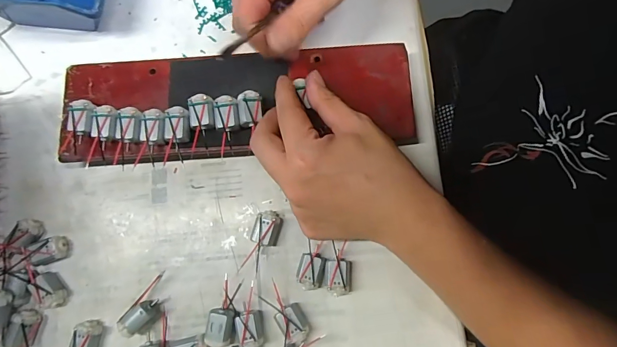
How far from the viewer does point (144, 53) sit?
1.152 feet

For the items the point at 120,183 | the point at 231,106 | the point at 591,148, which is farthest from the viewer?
the point at 120,183

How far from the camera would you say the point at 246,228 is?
1.031ft

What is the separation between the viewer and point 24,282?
302 millimetres

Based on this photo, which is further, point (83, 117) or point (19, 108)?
point (19, 108)

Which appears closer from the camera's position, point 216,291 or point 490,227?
point 216,291

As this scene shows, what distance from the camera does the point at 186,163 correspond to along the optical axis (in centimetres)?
32.7

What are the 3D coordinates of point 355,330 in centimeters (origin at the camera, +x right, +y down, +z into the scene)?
(3.8, 12.5, 29.8)

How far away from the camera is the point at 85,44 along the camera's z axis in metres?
0.355

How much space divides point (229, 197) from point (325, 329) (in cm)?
13.4

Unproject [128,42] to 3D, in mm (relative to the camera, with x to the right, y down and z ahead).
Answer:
(-171, -125, 354)

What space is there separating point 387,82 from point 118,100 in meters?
0.226

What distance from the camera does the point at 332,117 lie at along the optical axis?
0.890ft

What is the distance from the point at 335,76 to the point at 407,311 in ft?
0.646

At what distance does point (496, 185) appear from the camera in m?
0.370

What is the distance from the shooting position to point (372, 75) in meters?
0.303

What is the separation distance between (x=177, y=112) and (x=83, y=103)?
0.257 feet

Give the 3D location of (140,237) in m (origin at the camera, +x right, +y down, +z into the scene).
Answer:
(-0.143, 0.055, 0.317)

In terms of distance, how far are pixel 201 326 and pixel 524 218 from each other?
0.303 metres

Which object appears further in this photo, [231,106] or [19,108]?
[19,108]

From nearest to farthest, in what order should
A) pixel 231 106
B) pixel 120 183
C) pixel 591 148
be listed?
pixel 591 148 → pixel 231 106 → pixel 120 183

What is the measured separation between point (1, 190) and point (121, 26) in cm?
18.3

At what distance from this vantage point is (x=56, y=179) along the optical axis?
0.331m
